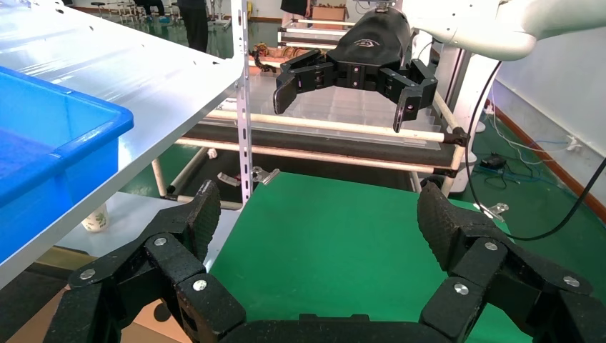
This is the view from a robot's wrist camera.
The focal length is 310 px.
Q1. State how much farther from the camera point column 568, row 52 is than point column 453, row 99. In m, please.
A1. 0.91 m

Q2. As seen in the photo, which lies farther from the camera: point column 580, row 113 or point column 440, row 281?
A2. point column 580, row 113

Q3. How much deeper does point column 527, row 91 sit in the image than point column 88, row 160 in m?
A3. 3.09 m

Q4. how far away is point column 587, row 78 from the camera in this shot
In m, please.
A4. 2.63 m

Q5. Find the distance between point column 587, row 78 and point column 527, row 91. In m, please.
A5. 0.74 m

